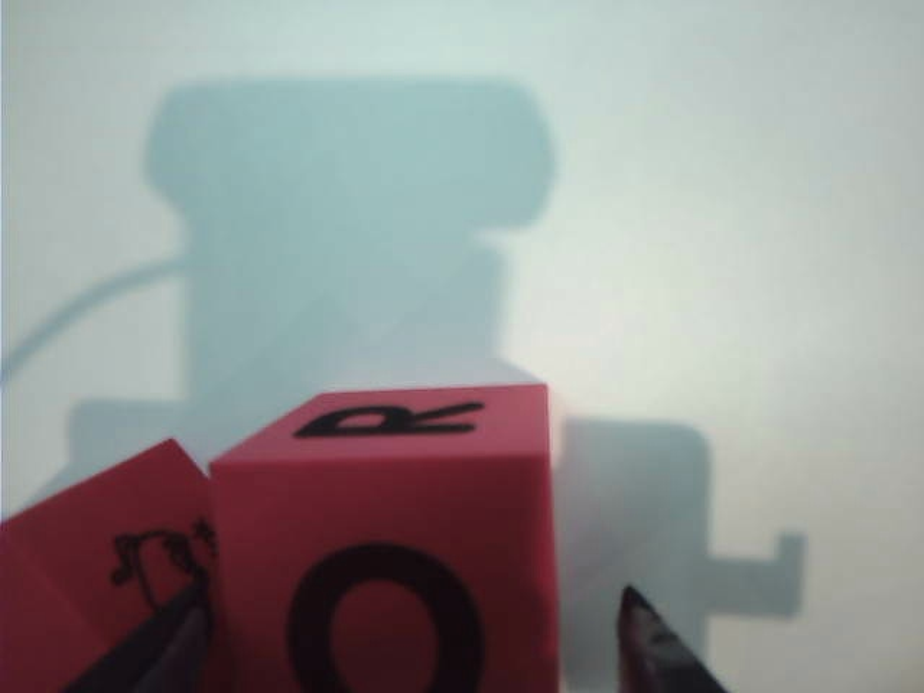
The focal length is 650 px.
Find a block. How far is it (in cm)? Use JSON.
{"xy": [383, 519], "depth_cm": 9.3}
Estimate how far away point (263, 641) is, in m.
0.098
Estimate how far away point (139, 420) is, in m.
0.155
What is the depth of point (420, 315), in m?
0.143
